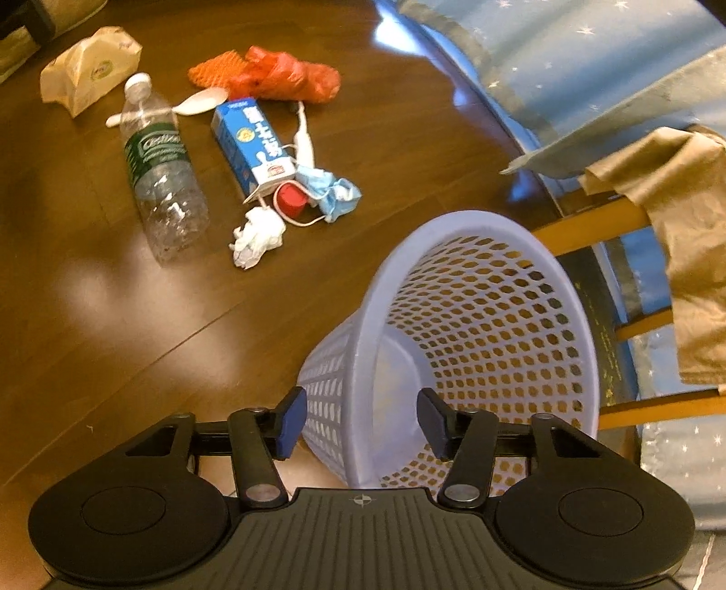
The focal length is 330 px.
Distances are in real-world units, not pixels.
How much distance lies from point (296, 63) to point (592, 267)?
2.640ft

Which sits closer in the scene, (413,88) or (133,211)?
(133,211)

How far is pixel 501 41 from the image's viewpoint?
1.729ft

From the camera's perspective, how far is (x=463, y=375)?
33.2cm

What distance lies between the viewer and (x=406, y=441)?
34.8 centimetres

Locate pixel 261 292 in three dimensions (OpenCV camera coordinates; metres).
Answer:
(-0.099, -0.026, 0.339)

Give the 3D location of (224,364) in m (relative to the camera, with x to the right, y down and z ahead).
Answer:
(-0.128, 0.045, 0.307)

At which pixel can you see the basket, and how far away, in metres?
(458, 227), 0.191 metres

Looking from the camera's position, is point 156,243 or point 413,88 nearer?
point 156,243

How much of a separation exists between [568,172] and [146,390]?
0.724 m

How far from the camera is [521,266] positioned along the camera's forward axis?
0.243 meters

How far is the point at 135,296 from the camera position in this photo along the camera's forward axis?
0.908 feet

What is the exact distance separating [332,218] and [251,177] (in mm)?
107

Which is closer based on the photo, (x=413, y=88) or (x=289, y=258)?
(x=289, y=258)

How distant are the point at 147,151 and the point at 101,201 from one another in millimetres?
82

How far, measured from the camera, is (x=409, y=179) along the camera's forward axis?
476 mm

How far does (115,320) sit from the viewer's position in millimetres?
263

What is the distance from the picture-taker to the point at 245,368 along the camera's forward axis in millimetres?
316
